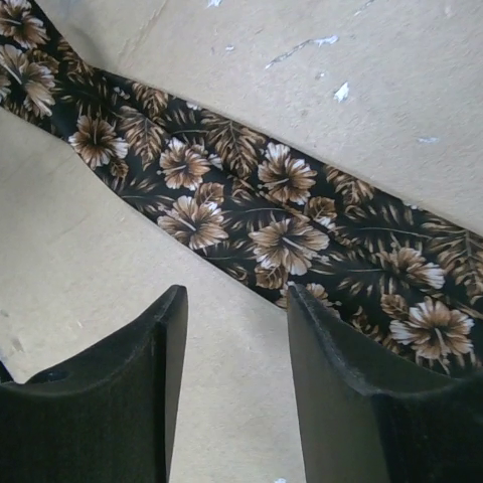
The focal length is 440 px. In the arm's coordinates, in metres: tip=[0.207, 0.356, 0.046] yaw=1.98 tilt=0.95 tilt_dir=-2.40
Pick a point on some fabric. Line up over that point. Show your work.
Fabric: pixel (457, 302)
Going straight down, the gripper lands at: (270, 284)
Gap right in the picture: about 0.069 m
Gap up in the picture: about -0.004 m
Picture right, in the arm's axes = (cos(yaw), sin(yaw)) = (cos(1.98), sin(1.98)) = (-0.398, 0.917)
Picture up, in the arm's axes = (-sin(yaw), cos(yaw)) = (-0.917, -0.398)
Move = gap right * picture right + gap up * picture up = 0.069 * (-0.398, 0.917) + (-0.004) * (-0.917, -0.398) = (-0.024, 0.065) m
Target = tip + move = (0.207, 0.356) + (-0.024, 0.065) = (0.183, 0.421) m
Length of the move = sqrt((-0.024)^2 + 0.065^2) = 0.069 m
Already lined up (within 0.02 m)? 0.069 >= 0.02, so no
